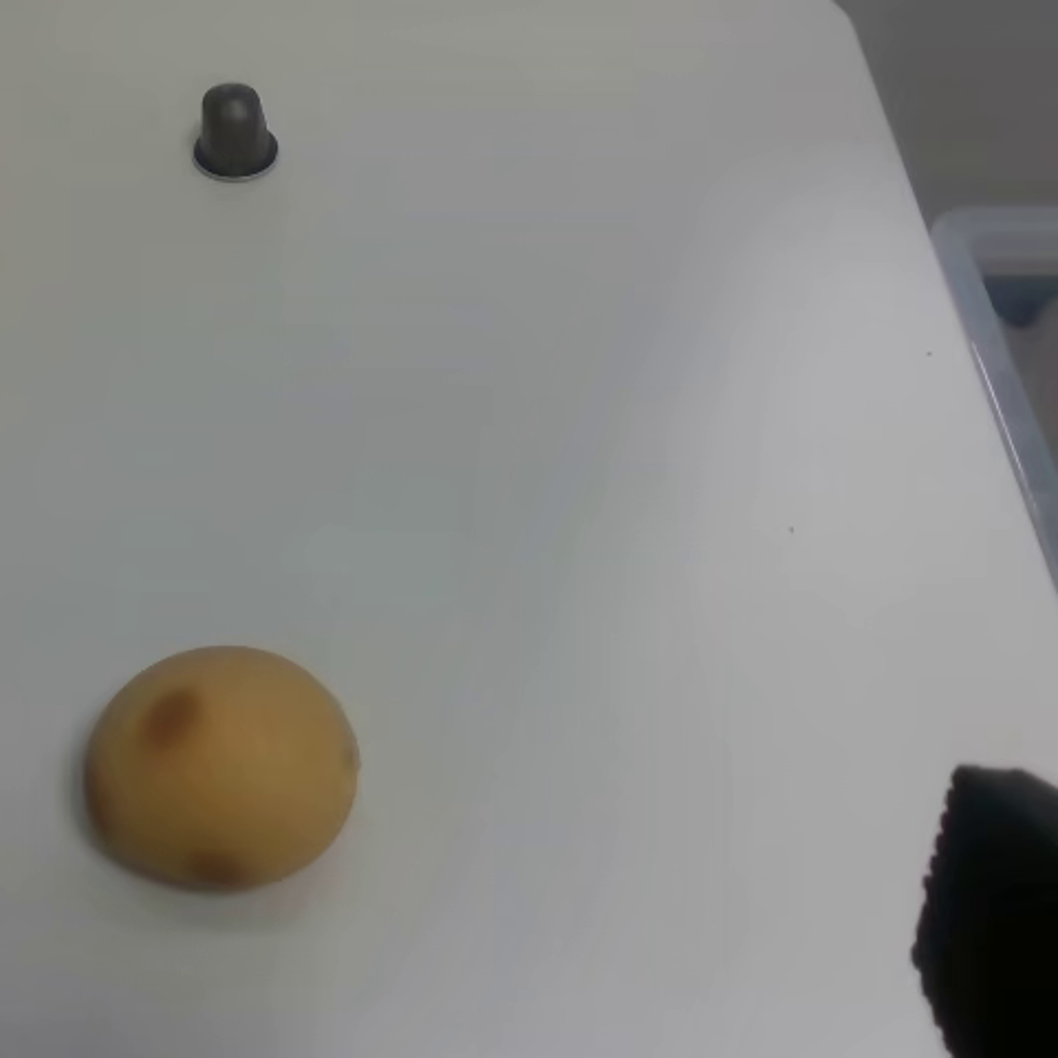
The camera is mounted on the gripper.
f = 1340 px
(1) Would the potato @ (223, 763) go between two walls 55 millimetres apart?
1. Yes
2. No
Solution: 2. No
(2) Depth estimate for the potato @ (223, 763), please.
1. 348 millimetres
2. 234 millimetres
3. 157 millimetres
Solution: 1. 348 millimetres
